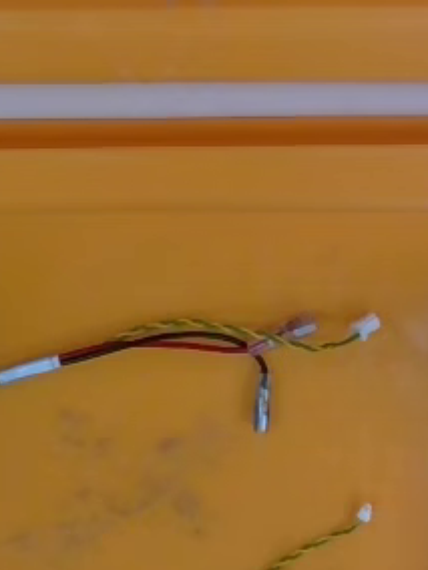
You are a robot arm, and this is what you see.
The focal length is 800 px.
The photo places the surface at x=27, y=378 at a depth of 26 centimetres.
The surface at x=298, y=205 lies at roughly 17 centimetres from the camera.
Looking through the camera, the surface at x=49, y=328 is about 26 centimetres away.
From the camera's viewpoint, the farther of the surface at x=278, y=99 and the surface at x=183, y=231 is the surface at x=183, y=231.
